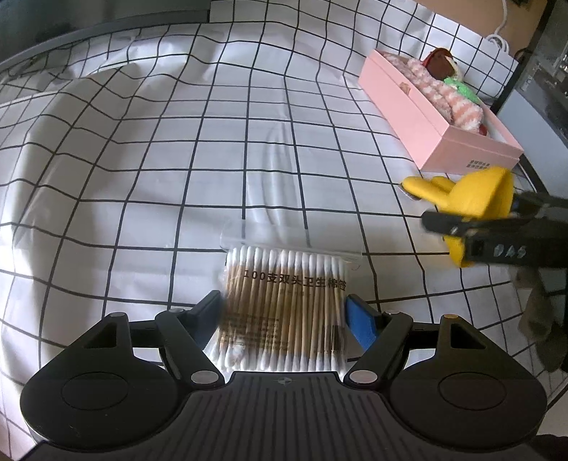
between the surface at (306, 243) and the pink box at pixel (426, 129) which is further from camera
It would be the pink box at pixel (426, 129).
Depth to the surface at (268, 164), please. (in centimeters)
Looks like 23.7 cm.
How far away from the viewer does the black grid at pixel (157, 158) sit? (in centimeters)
I'd estimate 22.3 cm.
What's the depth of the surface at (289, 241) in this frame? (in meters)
I'd say 0.198 m.
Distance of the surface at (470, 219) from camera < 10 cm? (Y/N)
N
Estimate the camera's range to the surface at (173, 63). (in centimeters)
Depth: 28.3 cm.
